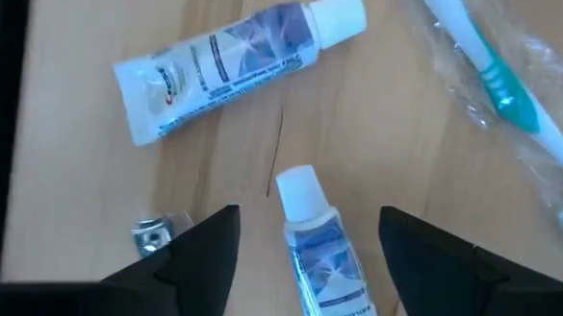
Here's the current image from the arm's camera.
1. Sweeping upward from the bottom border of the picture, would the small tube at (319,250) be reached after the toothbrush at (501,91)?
No
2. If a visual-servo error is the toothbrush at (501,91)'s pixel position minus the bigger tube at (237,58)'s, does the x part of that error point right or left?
Right
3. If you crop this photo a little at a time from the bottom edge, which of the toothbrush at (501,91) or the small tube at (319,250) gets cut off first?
The small tube
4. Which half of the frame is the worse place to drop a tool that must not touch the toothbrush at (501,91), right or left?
Right
